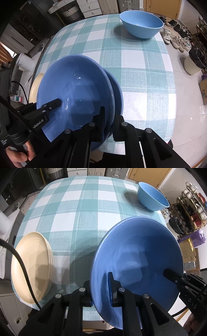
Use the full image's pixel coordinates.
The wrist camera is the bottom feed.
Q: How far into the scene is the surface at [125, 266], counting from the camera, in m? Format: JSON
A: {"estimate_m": 0.154}
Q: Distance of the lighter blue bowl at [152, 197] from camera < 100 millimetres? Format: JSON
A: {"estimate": false}
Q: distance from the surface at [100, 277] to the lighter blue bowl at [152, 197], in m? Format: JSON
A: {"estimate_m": 0.303}
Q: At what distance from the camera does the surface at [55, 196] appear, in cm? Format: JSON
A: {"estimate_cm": 23.9}
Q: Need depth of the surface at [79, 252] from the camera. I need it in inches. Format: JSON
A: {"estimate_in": 7.9}
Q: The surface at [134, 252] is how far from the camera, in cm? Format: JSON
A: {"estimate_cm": 15.4}
